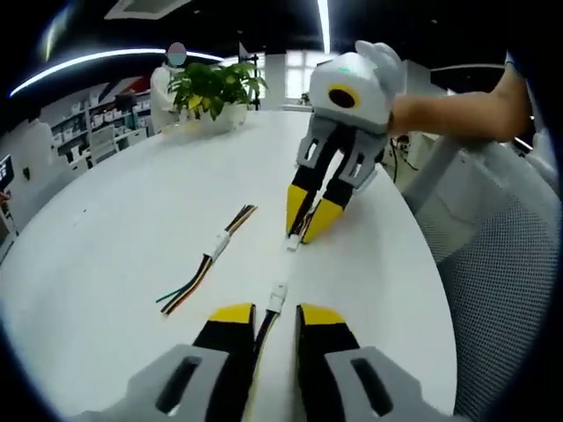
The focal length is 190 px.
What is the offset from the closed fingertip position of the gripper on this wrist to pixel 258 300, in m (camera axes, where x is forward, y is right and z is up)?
(0.010, -0.013, -0.013)

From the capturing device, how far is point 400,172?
2498 millimetres

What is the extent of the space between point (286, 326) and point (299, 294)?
3.0 centimetres

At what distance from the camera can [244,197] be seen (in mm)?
256

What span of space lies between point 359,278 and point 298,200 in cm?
9.3

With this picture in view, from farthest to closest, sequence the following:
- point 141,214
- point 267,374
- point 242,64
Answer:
point 242,64 → point 141,214 → point 267,374

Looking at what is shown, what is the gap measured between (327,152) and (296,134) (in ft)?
1.550

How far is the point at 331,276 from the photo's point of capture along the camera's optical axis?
0.498ft

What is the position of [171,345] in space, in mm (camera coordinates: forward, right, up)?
(94, -78, -93)

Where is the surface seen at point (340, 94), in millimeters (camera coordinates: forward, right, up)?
(120, 51, 101)

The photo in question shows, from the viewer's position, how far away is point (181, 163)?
389mm

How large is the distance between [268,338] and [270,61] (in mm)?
6539

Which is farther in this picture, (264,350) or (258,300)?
(258,300)

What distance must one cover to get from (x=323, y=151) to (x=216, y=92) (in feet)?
1.864

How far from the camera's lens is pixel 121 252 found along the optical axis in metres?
0.161

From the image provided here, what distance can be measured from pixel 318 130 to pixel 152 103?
1.501 meters

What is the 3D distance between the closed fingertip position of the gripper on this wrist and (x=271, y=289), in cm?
1.8

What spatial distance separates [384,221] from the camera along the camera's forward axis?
0.701 feet

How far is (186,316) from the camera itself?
4.61 inches

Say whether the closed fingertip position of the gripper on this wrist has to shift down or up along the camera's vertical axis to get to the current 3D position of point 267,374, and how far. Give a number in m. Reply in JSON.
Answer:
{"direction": "down", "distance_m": 0.049}

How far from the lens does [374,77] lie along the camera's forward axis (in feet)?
0.315

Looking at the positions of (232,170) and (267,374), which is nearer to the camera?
(267,374)

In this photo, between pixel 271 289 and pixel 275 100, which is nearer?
pixel 271 289

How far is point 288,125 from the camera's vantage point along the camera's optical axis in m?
0.795

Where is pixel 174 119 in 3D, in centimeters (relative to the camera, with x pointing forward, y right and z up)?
(110.3, -79.4, 76.0)

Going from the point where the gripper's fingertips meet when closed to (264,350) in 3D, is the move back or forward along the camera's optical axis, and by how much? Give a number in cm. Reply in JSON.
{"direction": "back", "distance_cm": 2.3}

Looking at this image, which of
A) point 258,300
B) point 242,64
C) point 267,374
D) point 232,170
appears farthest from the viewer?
point 242,64
